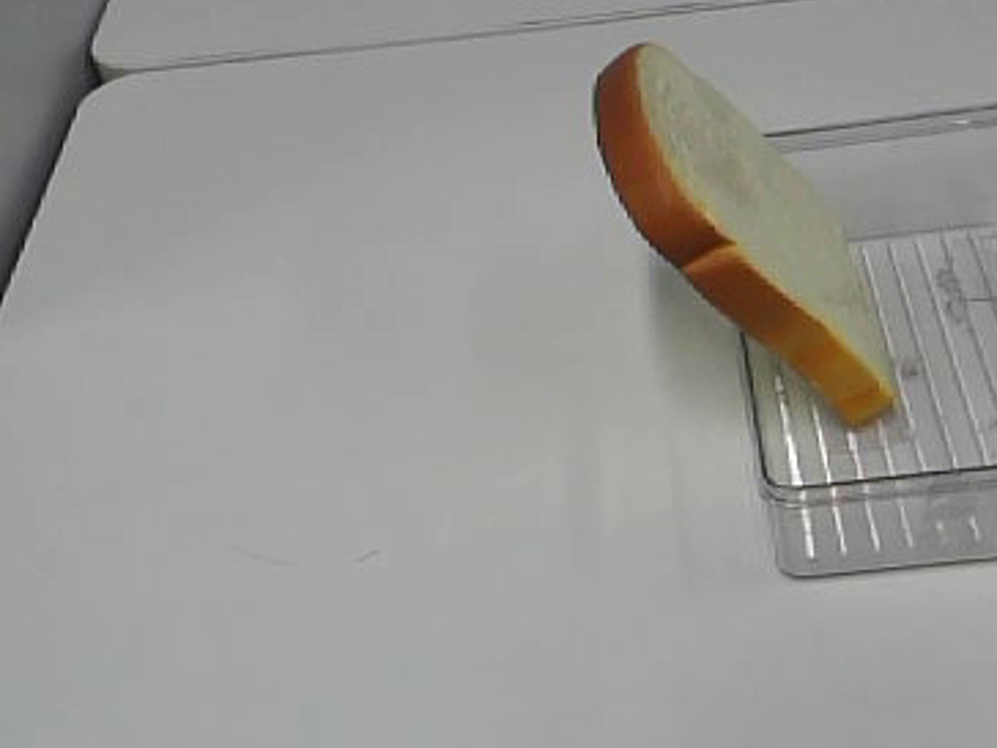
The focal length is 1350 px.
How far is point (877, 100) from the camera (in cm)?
61.8
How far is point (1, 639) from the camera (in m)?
0.47
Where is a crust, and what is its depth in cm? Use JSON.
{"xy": [645, 184], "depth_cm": 41.8}
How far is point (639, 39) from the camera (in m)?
0.67
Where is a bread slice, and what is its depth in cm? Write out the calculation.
Pixel: (710, 193)
Edges: (597, 80), (893, 376)
Apparent size = √((893 - 597)² + (376 - 80)²) = 419 px
Physical size ≈ 14.5 cm
Distance = focal length · physical size / apparent size = 1350 · 14.5 / 419 = 46.7 cm
